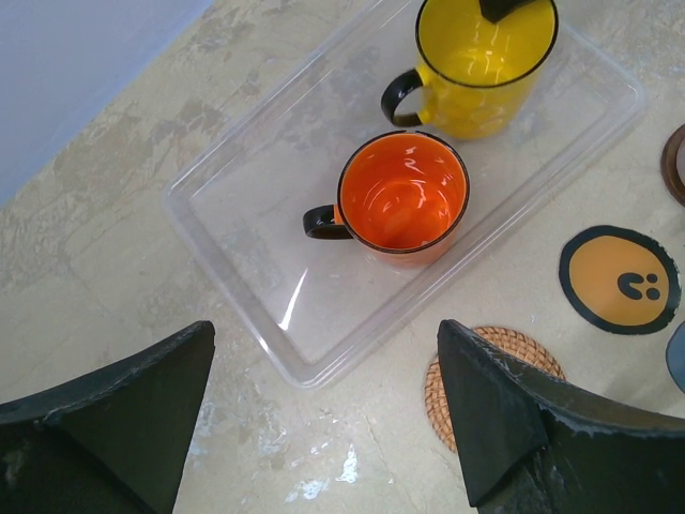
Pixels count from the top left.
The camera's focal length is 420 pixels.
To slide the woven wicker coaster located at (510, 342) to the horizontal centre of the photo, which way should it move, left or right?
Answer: Left.
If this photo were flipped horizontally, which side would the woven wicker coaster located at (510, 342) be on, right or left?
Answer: Left.
